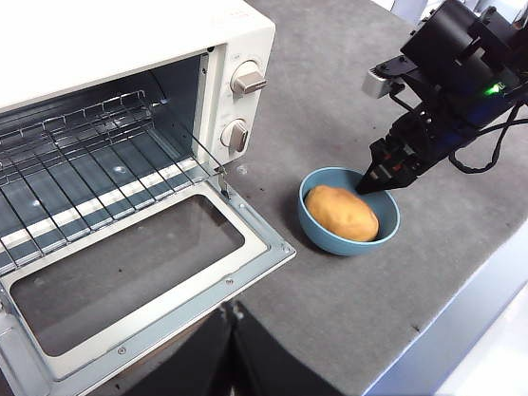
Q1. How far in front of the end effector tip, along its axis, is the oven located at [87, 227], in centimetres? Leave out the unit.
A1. 32.3

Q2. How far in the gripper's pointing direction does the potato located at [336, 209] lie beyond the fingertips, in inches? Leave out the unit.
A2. 14.4

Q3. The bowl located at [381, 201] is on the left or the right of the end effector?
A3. right

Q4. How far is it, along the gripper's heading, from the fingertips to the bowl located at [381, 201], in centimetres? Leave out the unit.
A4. 39.3

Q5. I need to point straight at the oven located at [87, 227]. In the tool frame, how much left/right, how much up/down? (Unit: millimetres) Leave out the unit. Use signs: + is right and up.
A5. -153, -88

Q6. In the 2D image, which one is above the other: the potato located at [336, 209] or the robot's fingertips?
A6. the potato located at [336, 209]

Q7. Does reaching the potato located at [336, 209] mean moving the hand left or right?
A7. right

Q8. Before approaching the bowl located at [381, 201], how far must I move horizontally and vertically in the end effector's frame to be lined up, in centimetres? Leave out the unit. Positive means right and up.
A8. 17.9, -8.1

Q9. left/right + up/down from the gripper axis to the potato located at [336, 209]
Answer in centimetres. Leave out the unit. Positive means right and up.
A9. 12.0, -8.2

